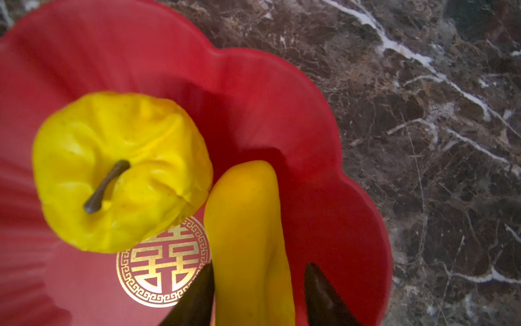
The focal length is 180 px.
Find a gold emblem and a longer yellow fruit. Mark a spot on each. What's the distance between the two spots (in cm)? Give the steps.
Gold emblem: at (158, 267), depth ~ 12.3 cm
Longer yellow fruit: at (254, 292), depth ~ 7.9 cm
Difference across the image ~ 6.6 cm
Depth difference = 12.3 - 7.9 = 4.4 cm
Total distance = sqrt(difference across the image**2 + depth difference**2) = sqrt(6.6**2 + 4.4**2) = 7.9 cm
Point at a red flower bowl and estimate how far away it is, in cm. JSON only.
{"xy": [82, 46], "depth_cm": 8.7}
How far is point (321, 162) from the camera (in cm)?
10.4
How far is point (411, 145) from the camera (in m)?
0.170
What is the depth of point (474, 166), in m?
0.182
